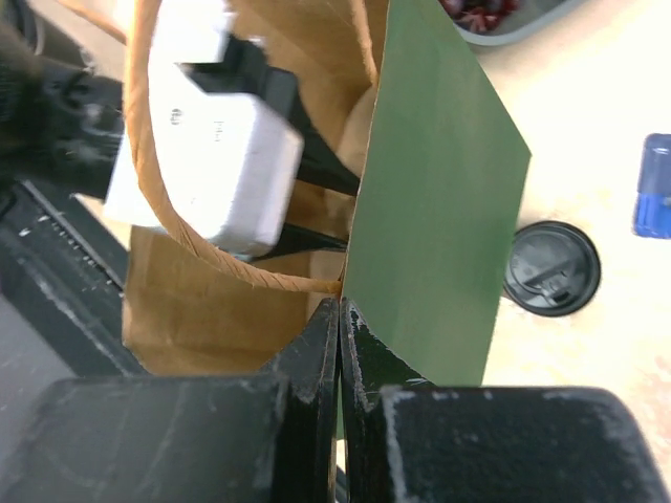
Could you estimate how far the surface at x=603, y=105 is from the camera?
41.4 centimeters

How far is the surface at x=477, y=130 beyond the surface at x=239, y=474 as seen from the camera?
19.0 centimeters

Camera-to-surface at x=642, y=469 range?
3.0 centimeters

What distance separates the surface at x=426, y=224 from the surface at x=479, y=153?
6.8 centimeters

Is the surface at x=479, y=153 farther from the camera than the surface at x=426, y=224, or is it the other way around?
The surface at x=479, y=153

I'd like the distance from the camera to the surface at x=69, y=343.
48.4 centimeters

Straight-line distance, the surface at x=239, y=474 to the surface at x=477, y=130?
22.3 centimeters

